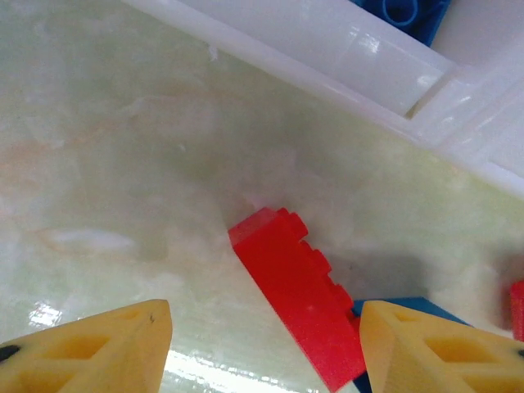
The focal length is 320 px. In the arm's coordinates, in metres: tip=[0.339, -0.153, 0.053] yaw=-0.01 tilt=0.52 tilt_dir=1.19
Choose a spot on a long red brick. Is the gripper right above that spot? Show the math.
Long red brick: pixel (299, 304)
Where the gripper would land: (260, 287)
Error right in the image ≈ 0.013 m
Error up in the image ≈ -0.007 m
Image right, in the arm's axes = (cos(yaw), sin(yaw)) = (cos(-0.01), sin(-0.01)) = (1.000, -0.010)
Image up, in the arm's axes = (-sin(yaw), cos(yaw)) = (0.010, 1.000)
Move = error right × image right + error up × image up = 0.013 × (1.000, -0.010) + (-0.007) × (0.010, 1.000) = (0.013, -0.007) m
Target = tip + move = (0.339, -0.153) + (0.013, -0.007) = (0.352, -0.160) m
Length of the move = √(0.013² + (-0.007)²) = 0.015 m
Lined up (within 0.02 m)? 0.015 < 0.02, so yes
